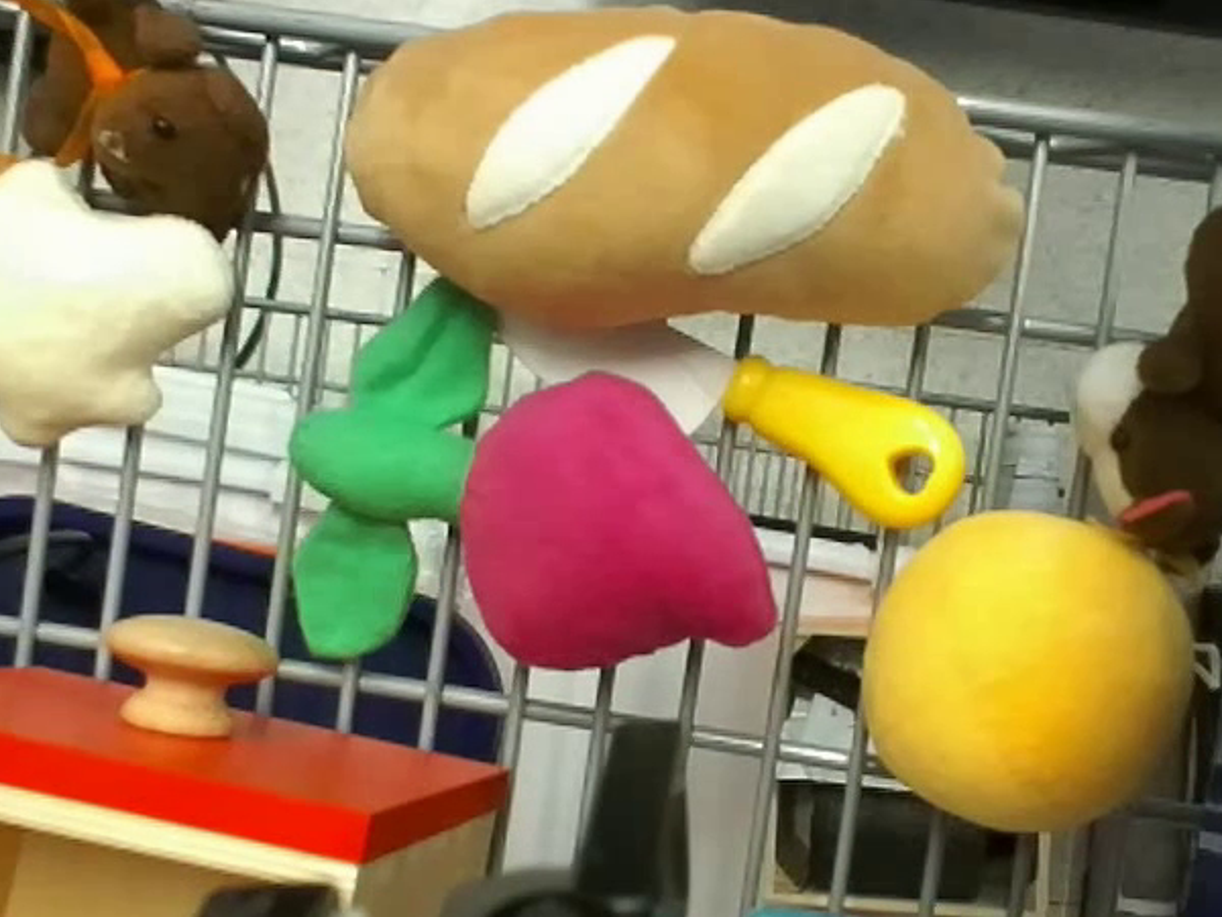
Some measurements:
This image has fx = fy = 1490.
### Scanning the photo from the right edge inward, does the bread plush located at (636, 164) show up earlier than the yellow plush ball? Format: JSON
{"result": "no"}

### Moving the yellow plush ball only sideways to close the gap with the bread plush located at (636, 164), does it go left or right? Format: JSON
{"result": "left"}

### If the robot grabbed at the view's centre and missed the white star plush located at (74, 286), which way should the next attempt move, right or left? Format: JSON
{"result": "left"}

